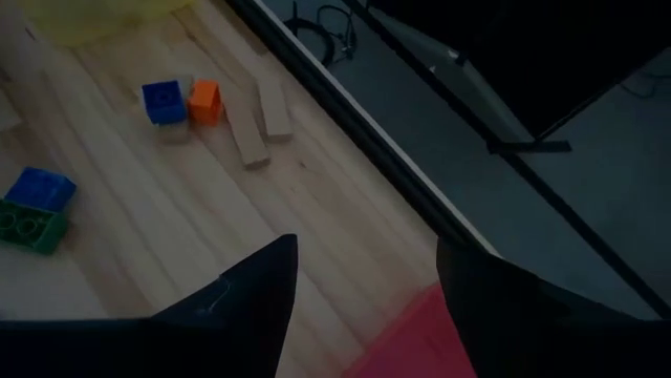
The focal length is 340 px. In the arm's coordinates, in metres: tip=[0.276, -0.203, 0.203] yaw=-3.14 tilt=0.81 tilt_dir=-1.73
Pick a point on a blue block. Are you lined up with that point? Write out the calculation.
Blue block: pixel (43, 189)
Spot straight below the gripper: (309, 312)
Gap right in the picture ≈ -0.228 m
Gap up in the picture ≈ 0.087 m
Picture right, in the arm's axes = (cos(yaw), sin(yaw)) = (cos(-3.14), sin(-3.14)) = (-1.000, -0.002)
Picture up, in the arm's axes = (-sin(yaw), cos(yaw)) = (0.002, -1.000)
Move = gap right · picture right + gap up · picture up = -0.228 · (-1.000, -0.002) + 0.087 · (0.002, -1.000) = (0.228, -0.087) m
Target = tip + move = (0.276, -0.203) + (0.228, -0.087) = (0.504, -0.290) m
Distance to move = √(0.228² + (-0.087)²) = 0.244 m
Lined up (within 0.02 m)? 0.244 ≥ 0.02, so no
